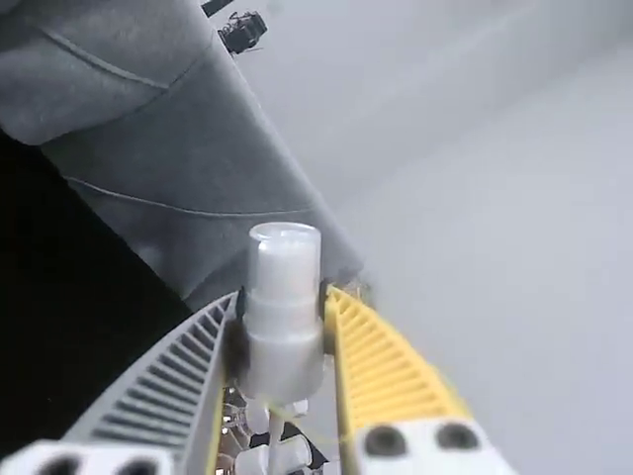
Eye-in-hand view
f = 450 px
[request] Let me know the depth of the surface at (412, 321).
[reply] 93.4 cm
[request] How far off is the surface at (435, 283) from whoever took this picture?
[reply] 95.0 cm
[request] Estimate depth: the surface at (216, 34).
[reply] 34.6 cm
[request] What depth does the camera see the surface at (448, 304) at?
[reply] 91.1 cm
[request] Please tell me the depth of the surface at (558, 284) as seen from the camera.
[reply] 81.9 cm
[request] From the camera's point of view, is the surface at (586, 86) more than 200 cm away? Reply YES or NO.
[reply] NO
